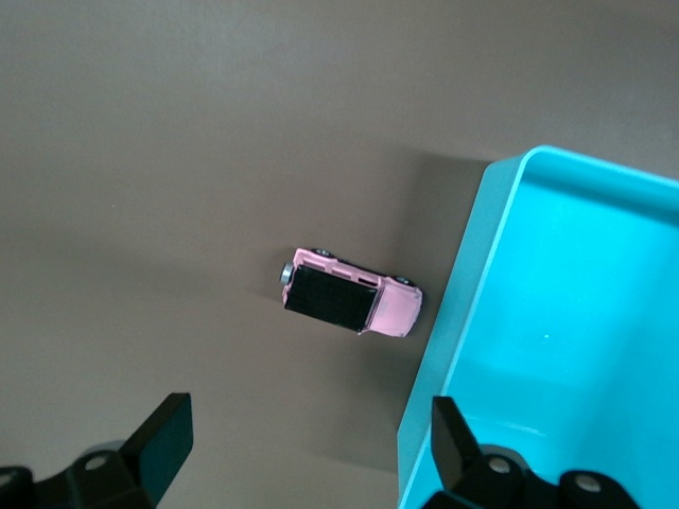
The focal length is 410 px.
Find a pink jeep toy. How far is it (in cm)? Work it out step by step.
Position in the image: (331, 291)
Opposite edges: (283, 271), (416, 317)
Apparent span = sqrt((416 - 283)^2 + (317 - 271)^2) = 141 px
Real span: about 12.4 cm
Depth = focal length * real span / apparent span = 410 * 12.4 / 141 = 36.1 cm
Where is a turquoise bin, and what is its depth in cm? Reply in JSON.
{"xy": [553, 349], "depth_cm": 39.7}
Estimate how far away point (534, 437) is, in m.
0.419
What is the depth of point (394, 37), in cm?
33.6
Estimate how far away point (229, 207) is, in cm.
36.9
